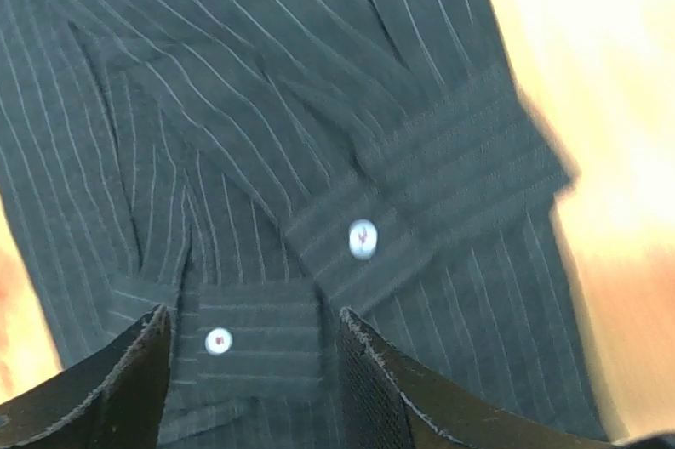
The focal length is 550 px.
### Should you shift left or right to be lined up with the pale button at pixel x=220, y=340?
Left

### Advance the TCP 0.95 inches along its approach direction: would it remain short of the pale button at pixel x=220, y=340? (Y/N)
Y

### Where along the depth axis is the pinstriped fabric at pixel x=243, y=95, counting from the camera?
10.1 inches

